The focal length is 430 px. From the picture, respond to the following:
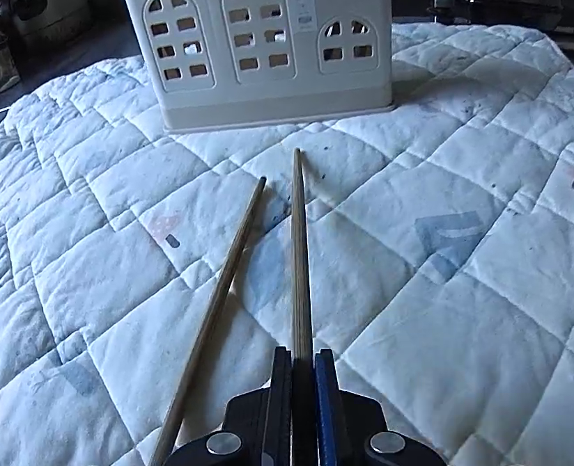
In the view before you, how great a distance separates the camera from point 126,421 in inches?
6.36

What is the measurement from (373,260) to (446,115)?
163mm

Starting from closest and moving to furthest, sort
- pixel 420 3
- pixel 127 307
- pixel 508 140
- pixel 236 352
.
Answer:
pixel 236 352
pixel 127 307
pixel 508 140
pixel 420 3

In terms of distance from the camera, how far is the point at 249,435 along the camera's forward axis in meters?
0.084

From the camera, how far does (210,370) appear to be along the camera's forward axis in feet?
0.578

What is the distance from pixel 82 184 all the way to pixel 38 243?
0.067 meters

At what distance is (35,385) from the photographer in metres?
0.177

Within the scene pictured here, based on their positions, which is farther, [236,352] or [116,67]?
[116,67]

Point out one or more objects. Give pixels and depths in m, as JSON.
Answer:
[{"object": "quilt", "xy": [541, 234], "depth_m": 0.206}]

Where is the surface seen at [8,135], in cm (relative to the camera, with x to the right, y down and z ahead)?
(-33.5, -12.1, 42.9)

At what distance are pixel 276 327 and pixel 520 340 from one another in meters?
0.109

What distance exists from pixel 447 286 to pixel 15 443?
0.722ft

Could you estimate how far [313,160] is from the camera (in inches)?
11.11

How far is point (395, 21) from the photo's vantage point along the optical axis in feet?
1.929

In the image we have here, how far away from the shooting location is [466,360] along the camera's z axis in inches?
6.37

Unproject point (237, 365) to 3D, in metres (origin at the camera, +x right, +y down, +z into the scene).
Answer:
(-0.021, 0.057, 0.177)

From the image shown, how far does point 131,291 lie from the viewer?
217mm

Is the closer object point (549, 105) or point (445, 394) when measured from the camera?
point (445, 394)
